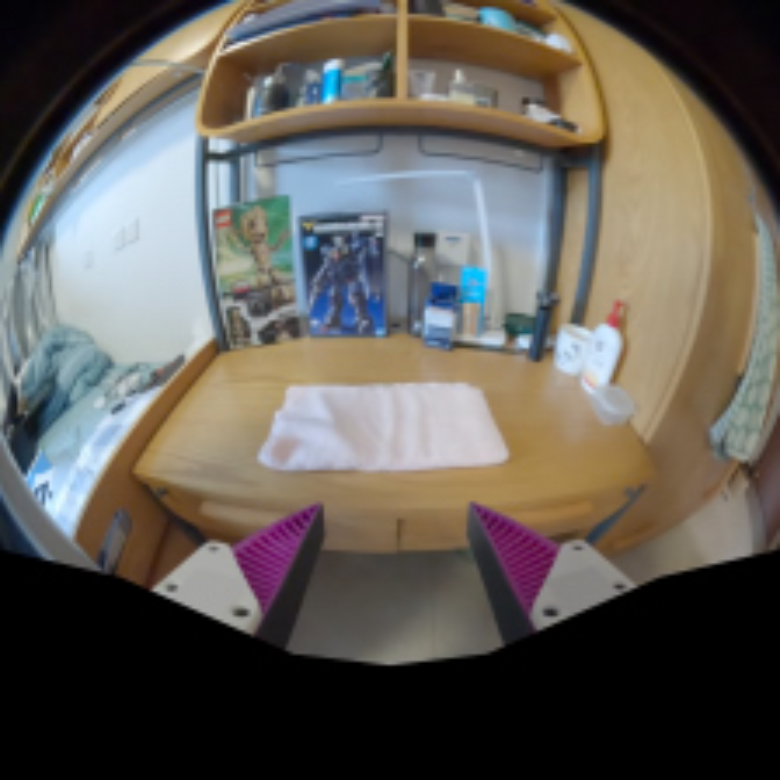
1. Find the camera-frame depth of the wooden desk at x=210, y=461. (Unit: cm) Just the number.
41
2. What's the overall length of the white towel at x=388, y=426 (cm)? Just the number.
35
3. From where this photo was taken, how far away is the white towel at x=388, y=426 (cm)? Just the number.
46
